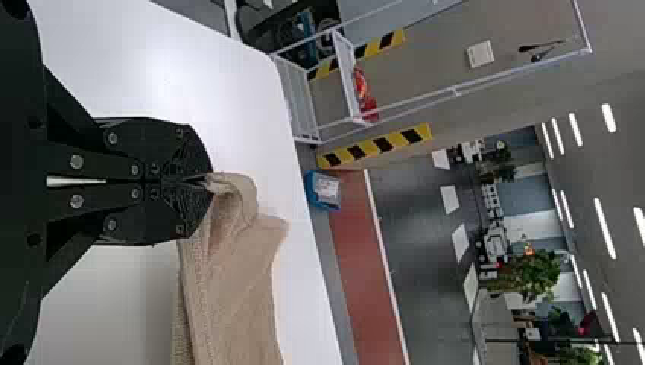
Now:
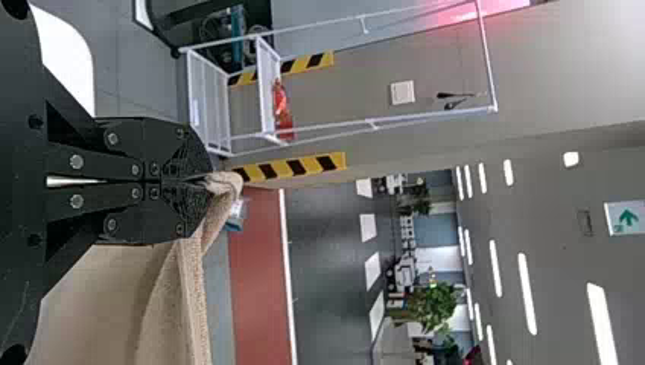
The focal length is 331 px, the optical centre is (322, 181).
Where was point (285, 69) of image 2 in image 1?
[359, 54]
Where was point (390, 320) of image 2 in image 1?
[485, 291]
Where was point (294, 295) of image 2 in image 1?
[391, 271]
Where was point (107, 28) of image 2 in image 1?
hidden
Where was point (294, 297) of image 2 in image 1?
[391, 272]
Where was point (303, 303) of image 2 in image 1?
[400, 279]
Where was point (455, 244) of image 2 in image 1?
[549, 208]
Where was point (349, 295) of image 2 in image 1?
[440, 269]
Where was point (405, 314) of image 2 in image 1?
[501, 284]
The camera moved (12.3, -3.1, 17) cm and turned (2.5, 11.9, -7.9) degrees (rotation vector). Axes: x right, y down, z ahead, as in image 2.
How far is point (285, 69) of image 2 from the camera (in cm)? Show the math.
Same point in image 1: (359, 54)
Lens distortion: small
With the camera's turn undone = (359, 54) rotated by (-2.5, -11.9, 7.9) degrees = (306, 73)
Parallax in x = 306 − 285 = 21 px
Pixels from centre = 306 − 322 = -16 px
Depth = (focal length × move right − pixels from centre × move ahead) / parallax = (331 × 12.3 − (-16) × 17) / 21 = (4071.3 − (-272)) / 21 = 4343.3 / 21 = 206.8 cm
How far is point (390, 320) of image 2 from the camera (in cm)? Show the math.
Same point in image 1: (485, 291)
Lens distortion: small
With the camera's turn undone = (485, 291) rotated by (-2.5, -11.9, 7.9) degrees = (392, 315)
Parallax in y = 315 − 320 = -5 px, too small to triangulate
Depth ≈ 773.7 cm
